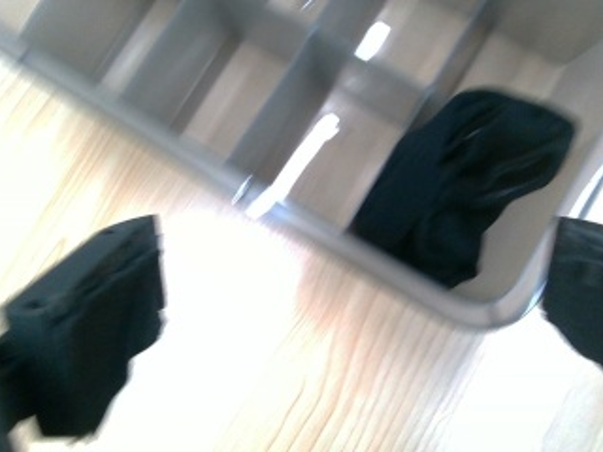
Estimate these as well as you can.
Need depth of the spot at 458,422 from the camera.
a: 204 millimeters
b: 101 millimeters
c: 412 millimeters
a
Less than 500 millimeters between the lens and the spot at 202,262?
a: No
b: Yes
b
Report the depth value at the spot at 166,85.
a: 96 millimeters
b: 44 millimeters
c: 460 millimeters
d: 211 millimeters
d
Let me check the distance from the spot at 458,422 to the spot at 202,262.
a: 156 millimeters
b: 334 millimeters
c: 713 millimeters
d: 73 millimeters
a
